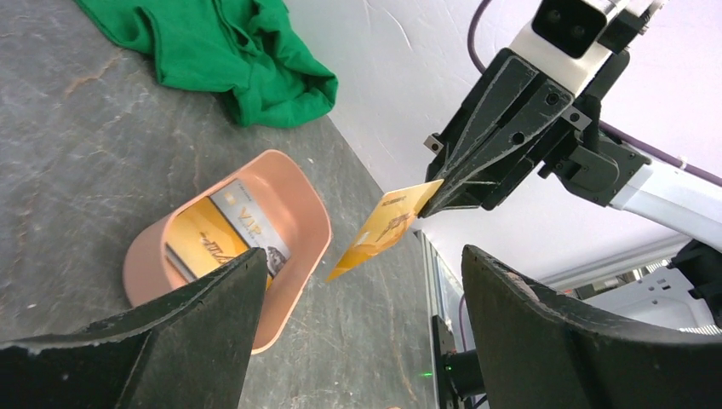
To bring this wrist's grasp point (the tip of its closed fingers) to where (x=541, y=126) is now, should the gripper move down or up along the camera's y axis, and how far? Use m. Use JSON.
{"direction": "up", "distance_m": 0.070}

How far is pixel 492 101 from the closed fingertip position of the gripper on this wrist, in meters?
0.156

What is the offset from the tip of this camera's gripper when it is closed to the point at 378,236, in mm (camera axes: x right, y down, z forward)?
(8, -3, 34)

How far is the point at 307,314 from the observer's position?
34.3cm

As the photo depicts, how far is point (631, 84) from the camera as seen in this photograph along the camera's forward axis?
0.583m

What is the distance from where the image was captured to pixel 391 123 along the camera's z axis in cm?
64.8

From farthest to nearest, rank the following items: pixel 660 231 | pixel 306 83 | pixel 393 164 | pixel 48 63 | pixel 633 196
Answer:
pixel 660 231 → pixel 393 164 → pixel 306 83 → pixel 633 196 → pixel 48 63

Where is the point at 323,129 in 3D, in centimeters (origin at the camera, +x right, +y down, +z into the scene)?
(-6.5, -11.7, 56.1)

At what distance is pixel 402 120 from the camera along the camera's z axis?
0.644 meters

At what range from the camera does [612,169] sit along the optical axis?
1.048ft

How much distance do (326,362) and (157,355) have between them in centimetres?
29.2

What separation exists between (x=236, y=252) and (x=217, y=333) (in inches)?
7.39

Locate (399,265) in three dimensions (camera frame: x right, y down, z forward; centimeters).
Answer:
(5.3, 9.7, 59.7)

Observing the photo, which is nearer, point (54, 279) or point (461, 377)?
point (54, 279)

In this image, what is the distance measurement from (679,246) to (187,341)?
0.965 meters

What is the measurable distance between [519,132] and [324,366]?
256 mm

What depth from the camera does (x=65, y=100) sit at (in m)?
0.224

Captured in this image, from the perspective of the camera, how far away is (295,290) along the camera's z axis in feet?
0.914

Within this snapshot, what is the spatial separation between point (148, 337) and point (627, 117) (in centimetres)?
74.8

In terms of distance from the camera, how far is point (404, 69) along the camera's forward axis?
592mm

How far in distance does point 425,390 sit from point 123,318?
1.600 ft

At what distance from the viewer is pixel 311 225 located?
36.3 centimetres

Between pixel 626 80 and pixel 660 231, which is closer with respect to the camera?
pixel 626 80

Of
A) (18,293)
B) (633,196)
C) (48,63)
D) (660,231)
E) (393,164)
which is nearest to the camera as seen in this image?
(18,293)

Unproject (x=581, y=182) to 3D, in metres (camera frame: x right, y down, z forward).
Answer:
(0.194, -0.021, 0.331)

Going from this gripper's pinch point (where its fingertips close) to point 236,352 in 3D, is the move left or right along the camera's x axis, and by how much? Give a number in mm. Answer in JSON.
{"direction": "left", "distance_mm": 37}

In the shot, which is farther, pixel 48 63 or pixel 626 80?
pixel 626 80
